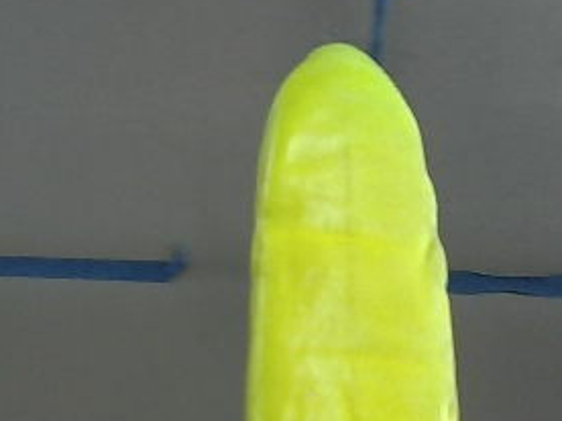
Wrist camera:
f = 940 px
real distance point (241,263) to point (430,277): 0.289 m
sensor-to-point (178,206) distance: 0.445 m
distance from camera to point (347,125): 0.155 m
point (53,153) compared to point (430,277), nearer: point (430,277)
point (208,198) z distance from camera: 0.442 m
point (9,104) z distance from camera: 0.484 m
